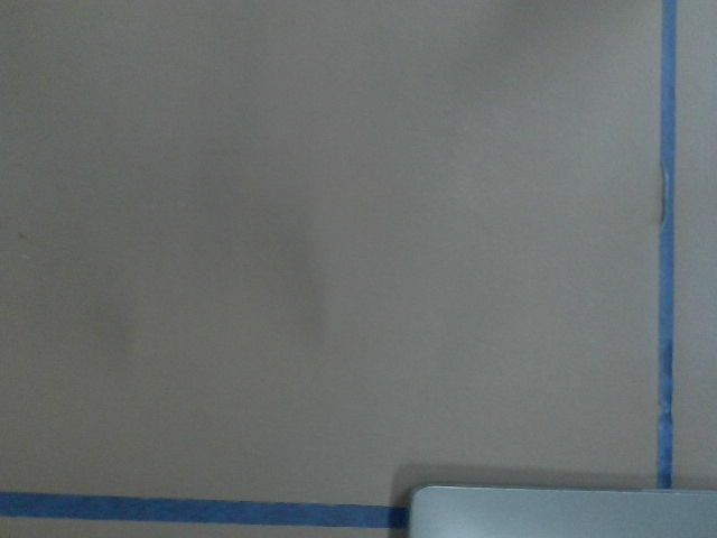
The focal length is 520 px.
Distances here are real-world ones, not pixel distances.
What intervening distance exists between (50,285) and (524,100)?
24.9 centimetres

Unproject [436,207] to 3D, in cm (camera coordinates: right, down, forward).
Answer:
(3.9, -3.3, 26.4)

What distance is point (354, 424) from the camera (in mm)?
246

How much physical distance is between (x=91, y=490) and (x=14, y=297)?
8.8 cm

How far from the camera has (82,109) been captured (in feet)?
0.76

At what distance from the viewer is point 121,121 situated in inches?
9.25

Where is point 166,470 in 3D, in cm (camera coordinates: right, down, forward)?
(-8.4, 8.6, 22.7)

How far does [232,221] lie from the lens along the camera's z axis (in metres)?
0.24

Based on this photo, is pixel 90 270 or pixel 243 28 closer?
pixel 90 270

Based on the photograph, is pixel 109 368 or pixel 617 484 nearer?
pixel 109 368

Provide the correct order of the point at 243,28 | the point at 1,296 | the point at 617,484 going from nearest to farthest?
the point at 1,296, the point at 243,28, the point at 617,484

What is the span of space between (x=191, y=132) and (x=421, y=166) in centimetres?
11.3

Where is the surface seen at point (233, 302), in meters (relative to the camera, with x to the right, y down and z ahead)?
(-0.057, 0.014, 0.239)

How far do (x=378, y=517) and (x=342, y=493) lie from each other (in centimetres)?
2.1

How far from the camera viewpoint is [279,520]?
235 millimetres

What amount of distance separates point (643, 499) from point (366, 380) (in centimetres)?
15.7

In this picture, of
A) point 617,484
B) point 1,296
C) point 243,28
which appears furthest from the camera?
point 617,484

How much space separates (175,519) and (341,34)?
0.24 meters

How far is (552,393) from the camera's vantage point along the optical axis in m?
0.27

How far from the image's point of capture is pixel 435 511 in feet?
0.79

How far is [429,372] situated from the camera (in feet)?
0.84

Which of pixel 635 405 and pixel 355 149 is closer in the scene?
pixel 355 149

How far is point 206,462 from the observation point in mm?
231
